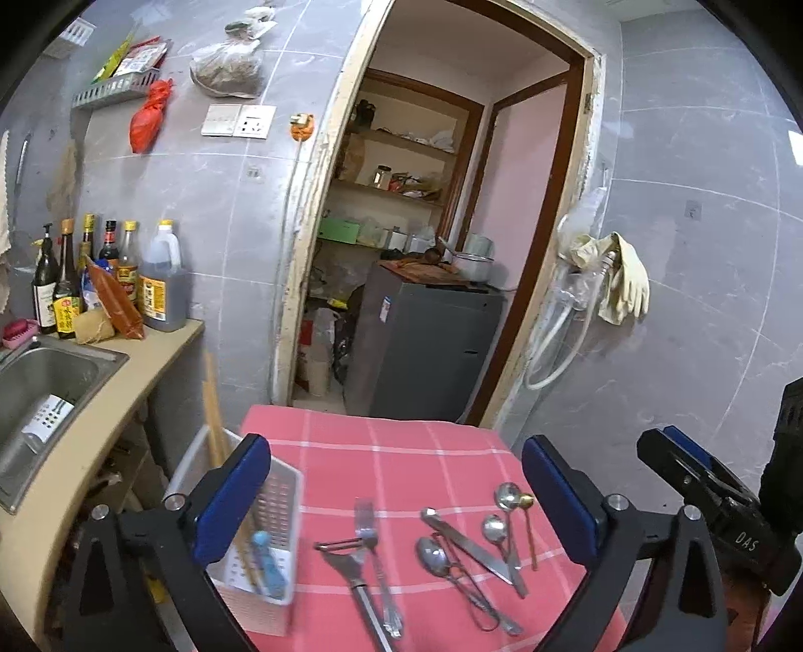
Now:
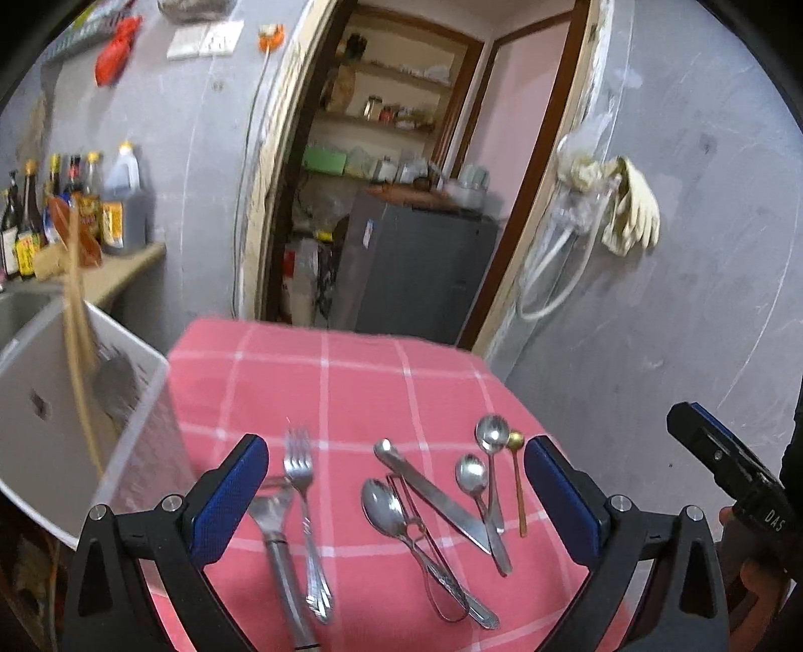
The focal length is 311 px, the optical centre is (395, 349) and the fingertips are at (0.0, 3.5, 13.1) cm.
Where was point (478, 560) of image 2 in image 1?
[503, 589]
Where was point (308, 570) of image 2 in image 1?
[384, 603]
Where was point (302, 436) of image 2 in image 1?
[368, 508]
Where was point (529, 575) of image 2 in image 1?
[541, 597]
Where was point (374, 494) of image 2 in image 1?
[426, 548]
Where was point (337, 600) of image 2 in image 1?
[407, 622]
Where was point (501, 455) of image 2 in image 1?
[515, 512]
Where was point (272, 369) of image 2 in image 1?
[334, 456]
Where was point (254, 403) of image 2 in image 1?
[324, 484]
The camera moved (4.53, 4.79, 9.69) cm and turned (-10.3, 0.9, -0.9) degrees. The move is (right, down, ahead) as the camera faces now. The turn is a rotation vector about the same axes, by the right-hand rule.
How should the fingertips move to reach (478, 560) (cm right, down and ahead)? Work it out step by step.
Same point in image 1: (503, 589)
Lens distortion: too large to triangulate
Depth ≈ 21.0 cm
Right of the camera ≈ 6.9 cm
Down from the camera ≈ 17.8 cm
From the fingertips = (right, down, depth) − fingertips = (6.9, 17.8, 21.0) − (0.0, 3.5, 13.1) = (6.9, 14.3, 7.9) cm
Between the fingers? no
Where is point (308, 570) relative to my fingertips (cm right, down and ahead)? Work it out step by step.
Same point in image 1: (384, 603)
Lens distortion: too large to triangulate
Depth ≈ 18.0 cm
Right of the camera ≈ -6.5 cm
Down from the camera ≈ 16.4 cm
From the fingertips = (right, down, depth) − fingertips = (-6.5, 16.4, 18.0) − (0.0, 3.5, 13.1) = (-6.5, 12.9, 4.9) cm
Between the fingers? no
